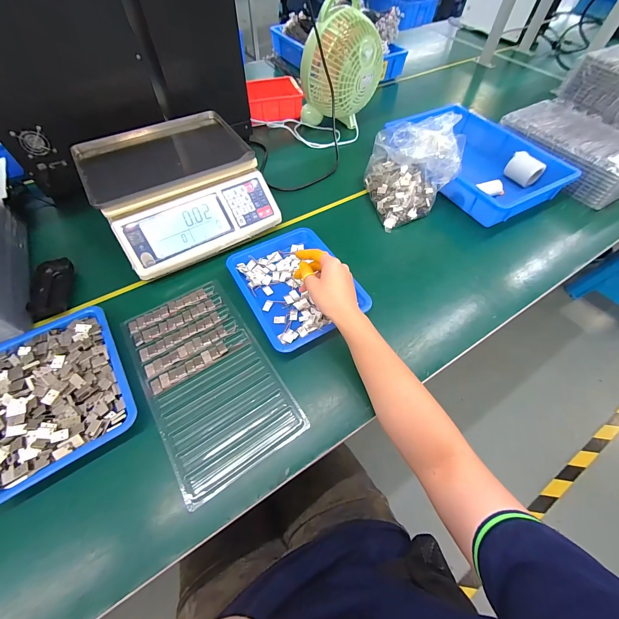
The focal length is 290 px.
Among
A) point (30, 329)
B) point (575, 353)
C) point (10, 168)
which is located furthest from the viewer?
point (575, 353)

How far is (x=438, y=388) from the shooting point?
1161 mm

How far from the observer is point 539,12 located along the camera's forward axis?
3.509 feet

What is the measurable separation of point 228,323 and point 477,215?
0.538 metres

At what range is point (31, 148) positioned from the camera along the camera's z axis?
20.68 inches

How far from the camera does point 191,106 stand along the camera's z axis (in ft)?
2.130

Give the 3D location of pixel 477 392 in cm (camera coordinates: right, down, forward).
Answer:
(68.2, 34.0, 116.9)

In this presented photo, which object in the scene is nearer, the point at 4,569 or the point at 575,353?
the point at 4,569

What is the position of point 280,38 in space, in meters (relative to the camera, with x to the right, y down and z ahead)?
(-0.103, -0.967, 1.024)

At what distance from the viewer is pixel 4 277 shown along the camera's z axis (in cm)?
43.1

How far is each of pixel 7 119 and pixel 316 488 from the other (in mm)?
831

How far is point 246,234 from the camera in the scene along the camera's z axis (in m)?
0.539

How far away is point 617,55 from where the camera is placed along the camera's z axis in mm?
678

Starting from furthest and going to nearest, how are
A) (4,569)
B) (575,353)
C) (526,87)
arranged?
(575,353) > (526,87) > (4,569)

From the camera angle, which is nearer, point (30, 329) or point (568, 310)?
point (30, 329)

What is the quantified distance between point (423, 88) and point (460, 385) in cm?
115.8

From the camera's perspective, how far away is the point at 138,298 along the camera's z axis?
0.495 m

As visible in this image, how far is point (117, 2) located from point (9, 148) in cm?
31.0

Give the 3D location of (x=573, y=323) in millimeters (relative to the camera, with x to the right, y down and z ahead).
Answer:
(1224, 63, 1330)

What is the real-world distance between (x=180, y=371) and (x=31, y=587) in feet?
1.002

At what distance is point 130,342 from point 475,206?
2.233 ft

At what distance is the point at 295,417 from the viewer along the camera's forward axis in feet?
1.258
